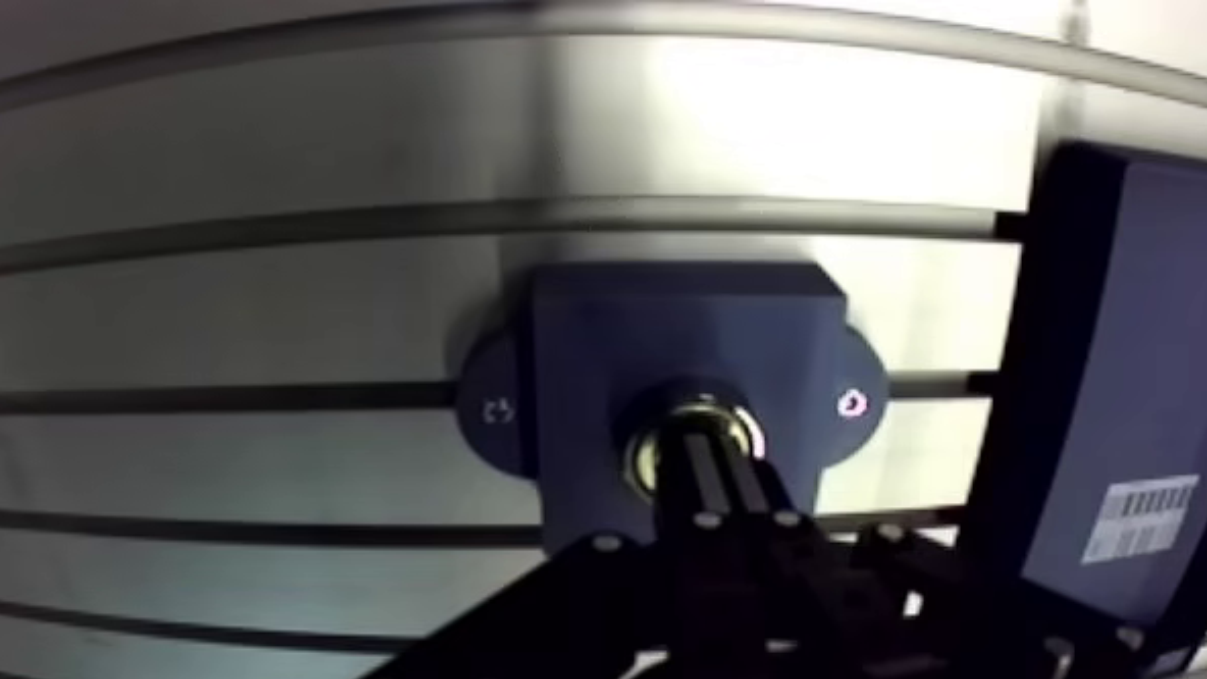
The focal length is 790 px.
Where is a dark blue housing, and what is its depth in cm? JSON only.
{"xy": [675, 347], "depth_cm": 18.3}
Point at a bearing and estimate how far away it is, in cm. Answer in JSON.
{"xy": [637, 459], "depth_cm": 18.6}
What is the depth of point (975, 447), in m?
0.23
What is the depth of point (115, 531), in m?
0.24
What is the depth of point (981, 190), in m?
0.19
